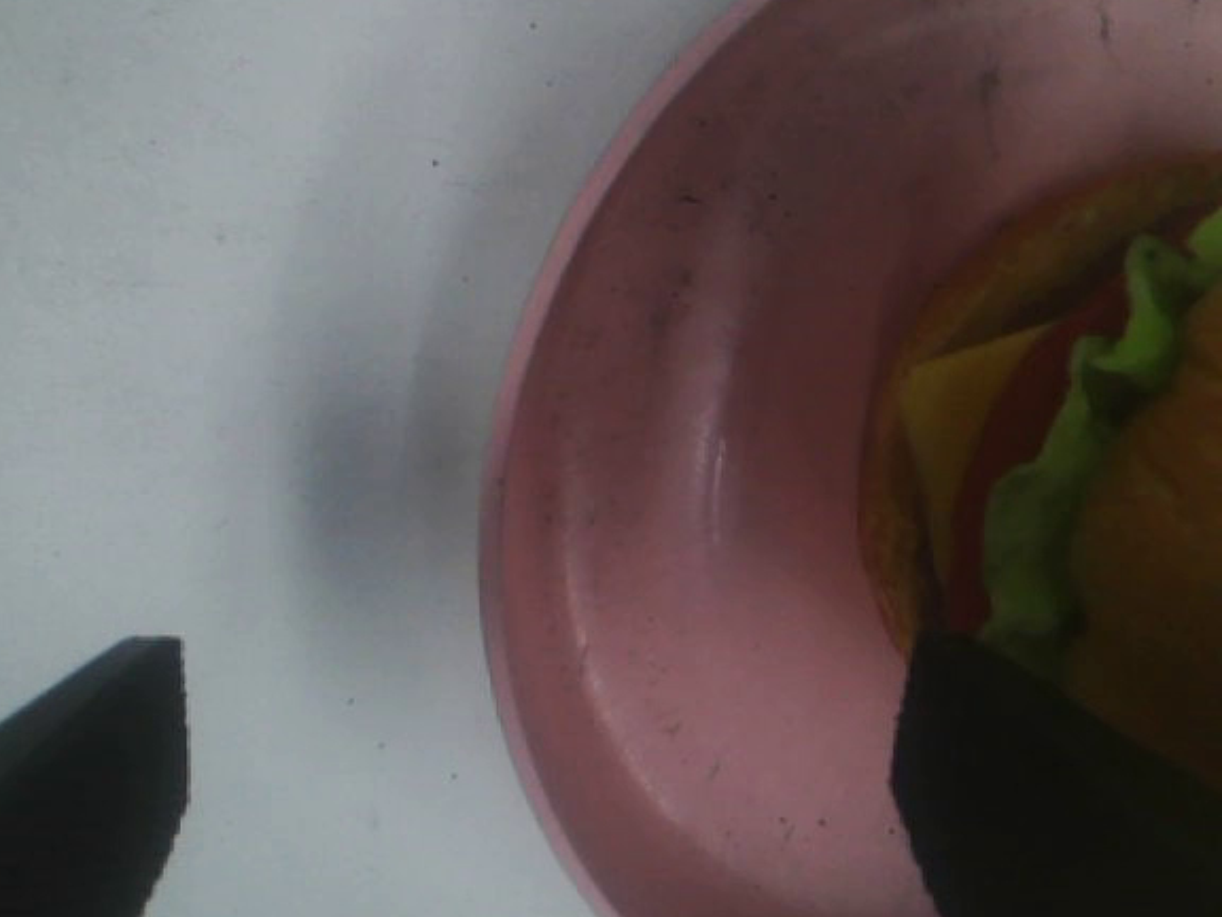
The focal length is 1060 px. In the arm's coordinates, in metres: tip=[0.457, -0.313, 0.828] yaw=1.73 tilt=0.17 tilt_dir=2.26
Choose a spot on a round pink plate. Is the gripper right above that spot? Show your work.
Round pink plate: at (673, 563)
Where the gripper would land: (486, 528)
Gap right in the image ≈ 0.033 m
Gap up in the image ≈ -0.009 m
Image right, in the arm's axes = (cos(yaw), sin(yaw)) = (cos(1.73), sin(1.73)) = (-0.159, 0.987)
Image up, in the arm's axes = (-sin(yaw), cos(yaw)) = (-0.987, -0.159)
Move = gap right · image right + gap up · image up = 0.033 · (-0.159, 0.987) + (-0.009) · (-0.987, -0.159) = (0.004, 0.034) m
Target = tip + move = (0.457, -0.313) + (0.004, 0.034) = (0.461, -0.279) m
Distance to move = √(0.004² + 0.034²) = 0.034 m
Lined up (within 0.02 m)? 0.034 ≥ 0.02, so no
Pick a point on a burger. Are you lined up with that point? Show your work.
Burger: at (1108, 459)
Where the gripper would land: (486, 528)
Gap right in the image ≈ 0.064 m
Gap up in the image ≈ 0.028 m
Image right, in the arm's axes = (cos(yaw), sin(yaw)) = (cos(1.73), sin(1.73)) = (-0.159, 0.987)
Image up, in the arm's axes = (-sin(yaw), cos(yaw)) = (-0.987, -0.159)
Move = gap right · image right + gap up · image up = 0.064 · (-0.159, 0.987) + 0.028 · (-0.987, -0.159) = (-0.038, 0.059) m
Target = tip + move = (0.457, -0.313) + (-0.038, 0.059) = (0.419, -0.254) m
Distance to move = √((-0.038)² + 0.059²) = 0.070 m
Lined up (within 0.02 m)? 0.070 ≥ 0.02, so no
